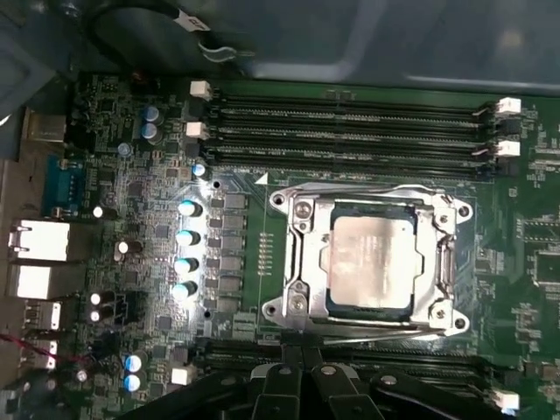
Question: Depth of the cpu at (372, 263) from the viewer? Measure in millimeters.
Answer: It's roughly 169 millimeters from the lens.

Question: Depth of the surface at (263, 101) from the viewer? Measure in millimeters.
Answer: It's roughly 182 millimeters from the lens.

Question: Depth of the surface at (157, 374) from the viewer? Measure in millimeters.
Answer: It's roughly 176 millimeters from the lens.

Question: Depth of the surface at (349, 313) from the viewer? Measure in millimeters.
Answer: It's roughly 172 millimeters from the lens.

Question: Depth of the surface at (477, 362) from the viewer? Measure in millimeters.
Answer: It's roughly 171 millimeters from the lens.

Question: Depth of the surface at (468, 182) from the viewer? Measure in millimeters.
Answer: It's roughly 179 millimeters from the lens.

